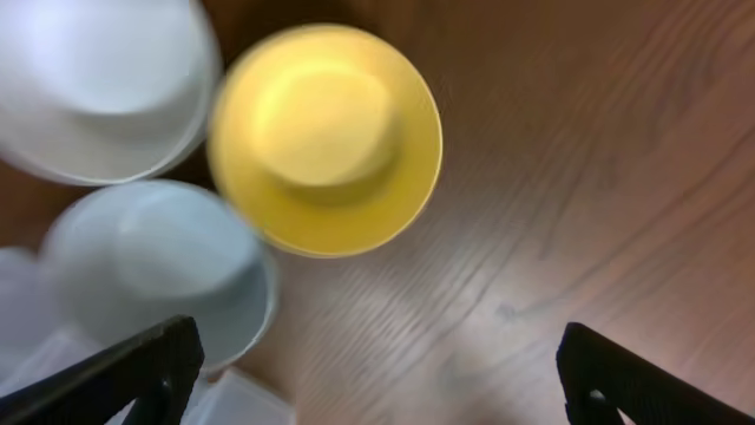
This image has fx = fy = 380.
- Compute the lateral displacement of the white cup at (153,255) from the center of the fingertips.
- About 0.143 m to the left.
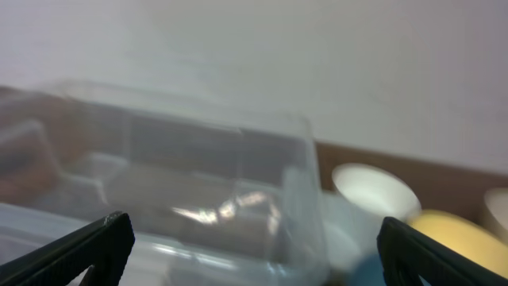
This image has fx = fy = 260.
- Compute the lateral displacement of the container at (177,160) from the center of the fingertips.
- About 0.122 m to the left.
